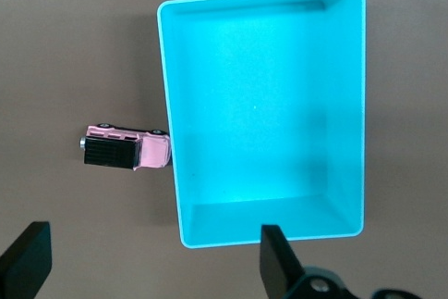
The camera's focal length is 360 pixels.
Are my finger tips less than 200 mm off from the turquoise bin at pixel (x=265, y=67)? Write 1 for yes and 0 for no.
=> 0
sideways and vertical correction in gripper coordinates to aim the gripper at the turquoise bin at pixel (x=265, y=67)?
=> right 137 mm and up 66 mm
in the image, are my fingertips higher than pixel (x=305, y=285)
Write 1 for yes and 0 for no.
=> 1
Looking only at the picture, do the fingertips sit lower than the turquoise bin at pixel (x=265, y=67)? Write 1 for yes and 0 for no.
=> 1
